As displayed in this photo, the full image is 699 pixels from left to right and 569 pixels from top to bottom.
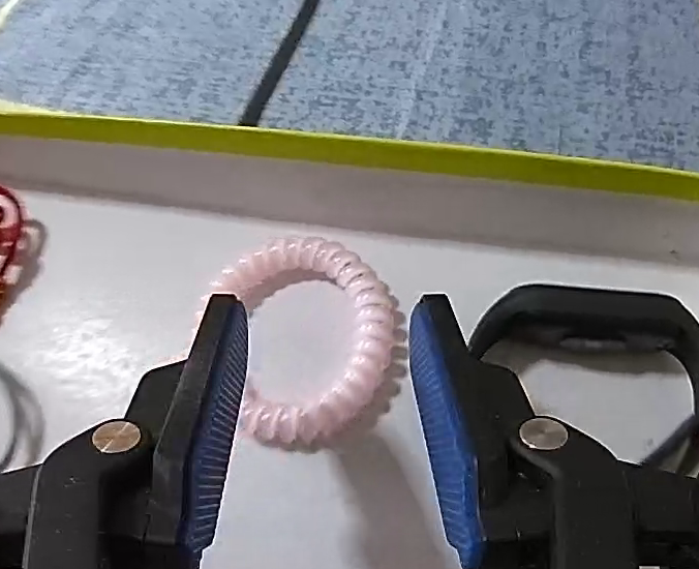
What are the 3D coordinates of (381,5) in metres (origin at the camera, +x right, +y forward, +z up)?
(0.012, 0.220, 0.103)

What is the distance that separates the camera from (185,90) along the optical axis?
21.2 centimetres

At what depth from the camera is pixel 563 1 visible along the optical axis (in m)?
0.211

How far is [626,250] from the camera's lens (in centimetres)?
16.1

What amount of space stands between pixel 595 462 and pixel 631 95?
15.0 centimetres

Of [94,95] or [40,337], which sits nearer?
[40,337]

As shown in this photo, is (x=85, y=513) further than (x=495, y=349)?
No

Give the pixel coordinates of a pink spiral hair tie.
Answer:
(316,352)

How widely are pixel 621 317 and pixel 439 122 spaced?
0.086 metres

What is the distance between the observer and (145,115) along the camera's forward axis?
20.9 cm

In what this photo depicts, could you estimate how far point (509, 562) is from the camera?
0.242ft

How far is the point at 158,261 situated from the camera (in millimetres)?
181

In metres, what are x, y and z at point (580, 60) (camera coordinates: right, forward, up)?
(0.079, 0.196, 0.073)

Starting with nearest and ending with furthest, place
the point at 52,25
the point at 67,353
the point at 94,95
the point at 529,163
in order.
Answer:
the point at 529,163 → the point at 67,353 → the point at 94,95 → the point at 52,25

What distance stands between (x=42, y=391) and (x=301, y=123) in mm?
115

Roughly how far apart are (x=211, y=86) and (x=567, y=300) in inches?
5.58

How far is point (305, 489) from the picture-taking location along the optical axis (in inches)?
5.78

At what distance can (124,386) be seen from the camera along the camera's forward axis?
163 mm

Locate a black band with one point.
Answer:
[597,329]
